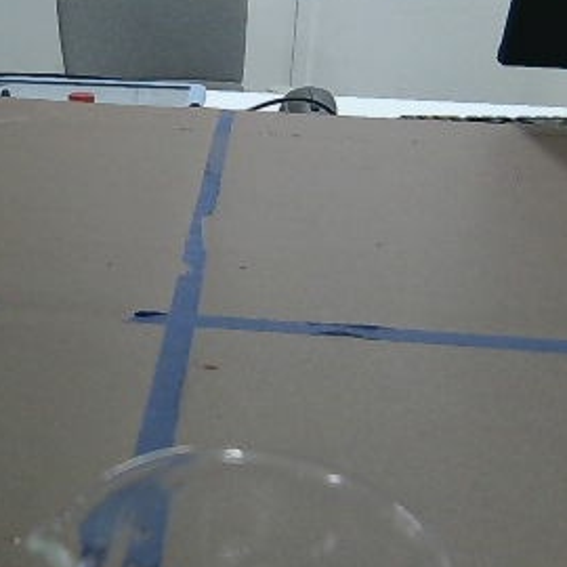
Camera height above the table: 5.4 inches.
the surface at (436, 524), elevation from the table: 0.0 inches.
